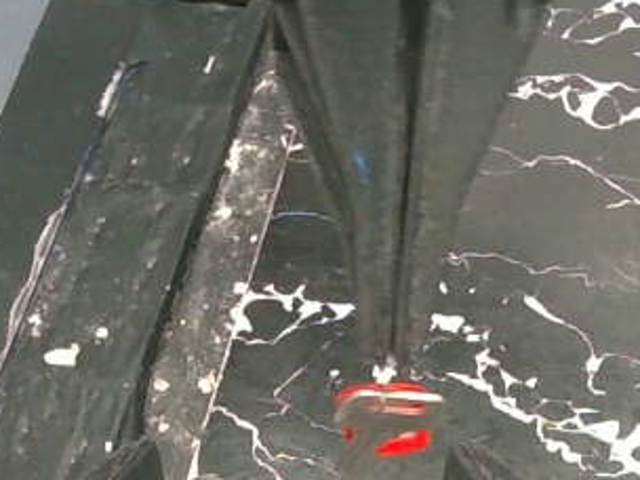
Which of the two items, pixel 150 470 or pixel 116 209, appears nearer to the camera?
pixel 150 470

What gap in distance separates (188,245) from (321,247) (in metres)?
0.064

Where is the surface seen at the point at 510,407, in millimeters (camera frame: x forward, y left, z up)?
(321, -75, -66)

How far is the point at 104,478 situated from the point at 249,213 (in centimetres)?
27.2

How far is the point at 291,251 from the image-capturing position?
0.369 meters

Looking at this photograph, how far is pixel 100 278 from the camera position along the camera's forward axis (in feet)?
1.241

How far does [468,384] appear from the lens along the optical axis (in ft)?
1.077

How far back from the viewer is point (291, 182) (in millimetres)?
387

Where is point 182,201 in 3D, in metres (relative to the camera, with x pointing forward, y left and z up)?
(0.394, 0.065, 0.017)

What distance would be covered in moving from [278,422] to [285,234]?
87 millimetres

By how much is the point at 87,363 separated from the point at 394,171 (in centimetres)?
24.2

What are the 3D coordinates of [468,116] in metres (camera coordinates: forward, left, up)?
(0.151, -0.026, 0.021)

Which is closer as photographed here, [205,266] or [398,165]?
[398,165]

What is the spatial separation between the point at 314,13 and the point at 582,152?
10.21 inches

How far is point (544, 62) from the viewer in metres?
0.400

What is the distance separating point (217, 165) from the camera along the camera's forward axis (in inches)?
15.89

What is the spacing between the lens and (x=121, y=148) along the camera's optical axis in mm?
412

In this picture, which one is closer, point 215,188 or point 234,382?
point 234,382

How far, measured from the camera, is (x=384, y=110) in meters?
0.151

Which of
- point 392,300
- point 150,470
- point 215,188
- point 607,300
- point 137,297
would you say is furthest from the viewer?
point 215,188

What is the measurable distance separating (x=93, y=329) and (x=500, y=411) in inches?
7.10

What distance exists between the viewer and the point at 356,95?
0.150 m

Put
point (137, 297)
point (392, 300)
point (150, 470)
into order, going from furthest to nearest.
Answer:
point (137, 297)
point (392, 300)
point (150, 470)
